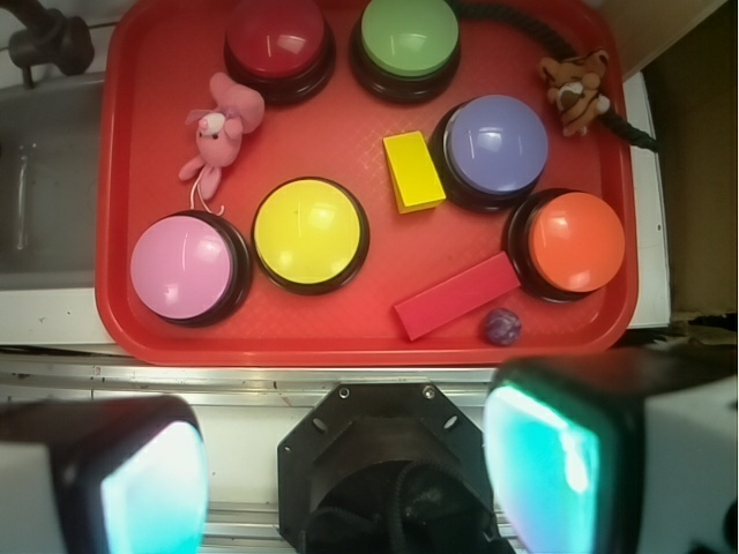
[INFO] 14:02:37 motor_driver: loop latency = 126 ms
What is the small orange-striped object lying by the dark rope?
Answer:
A tiger plush toy
Tell me how far into the scene the tiger plush at pixel <576, 91> sits, measured from the camera. Use cm.
Answer:
29.3
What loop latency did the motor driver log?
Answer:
The motor driver logged a loop latency of 126 ms.
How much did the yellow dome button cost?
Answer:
I can't tell its price from a photo.
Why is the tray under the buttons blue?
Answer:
It isn't blue; the tray is red.
